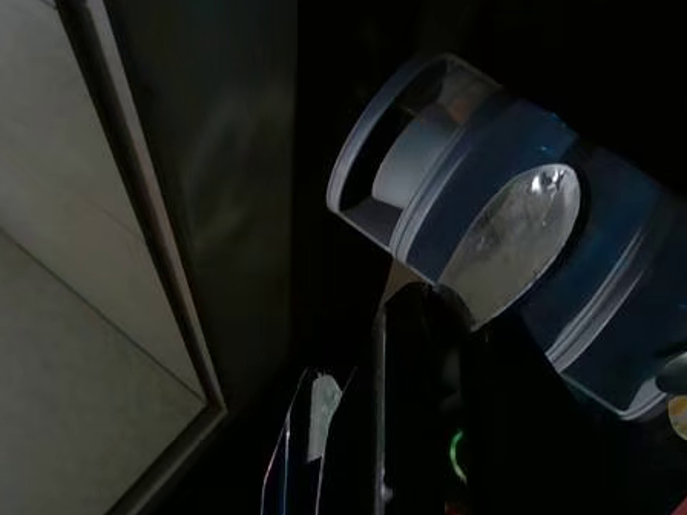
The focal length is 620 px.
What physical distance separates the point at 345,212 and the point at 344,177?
4.8 centimetres

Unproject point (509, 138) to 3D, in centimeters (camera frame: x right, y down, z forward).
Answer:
(17.5, -12.6, 62.9)

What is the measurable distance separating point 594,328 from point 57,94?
2.248ft

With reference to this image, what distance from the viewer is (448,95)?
647 mm

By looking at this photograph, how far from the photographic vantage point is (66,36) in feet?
2.13

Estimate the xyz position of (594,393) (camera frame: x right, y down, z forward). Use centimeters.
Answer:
(26.0, 14.0, 63.2)

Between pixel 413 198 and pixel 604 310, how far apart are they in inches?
8.57

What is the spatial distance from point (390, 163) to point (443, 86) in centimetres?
10.2

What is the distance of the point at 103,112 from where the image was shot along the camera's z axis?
0.75m

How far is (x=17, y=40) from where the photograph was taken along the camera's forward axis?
2.438 ft

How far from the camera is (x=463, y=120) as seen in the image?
62.7 cm

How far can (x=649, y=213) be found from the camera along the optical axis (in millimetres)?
567

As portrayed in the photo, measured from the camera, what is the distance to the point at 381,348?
3.35 inches

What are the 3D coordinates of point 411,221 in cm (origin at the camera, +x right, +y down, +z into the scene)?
(7.1, -3.9, 63.3)

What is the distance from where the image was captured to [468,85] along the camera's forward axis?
64.4 cm

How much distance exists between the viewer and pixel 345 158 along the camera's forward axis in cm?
66.8

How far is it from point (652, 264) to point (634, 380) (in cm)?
13.2
